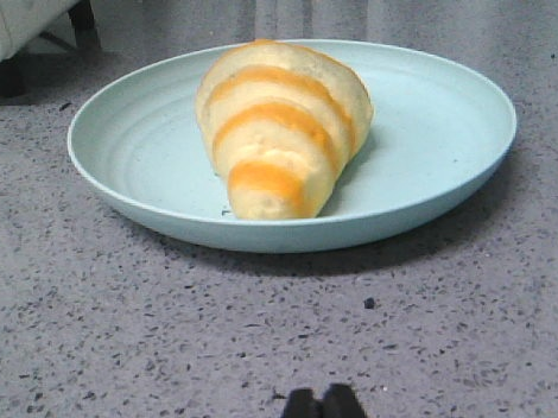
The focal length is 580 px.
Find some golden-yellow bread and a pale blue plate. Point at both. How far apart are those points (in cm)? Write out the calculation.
Golden-yellow bread: pixel (284, 113), depth: about 23.5 cm
Pale blue plate: pixel (443, 131), depth: about 29.8 cm
Offset across the image: about 7.7 cm
Depth offset = 29.8 - 23.5 = 6.3 cm
Distance = sqrt(offset across the image^2 + depth offset^2) = sqrt(7.7^2 + 6.3^2) = 9.9 cm
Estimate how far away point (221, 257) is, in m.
0.227
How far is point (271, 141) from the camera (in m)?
0.230
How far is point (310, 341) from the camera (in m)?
0.189
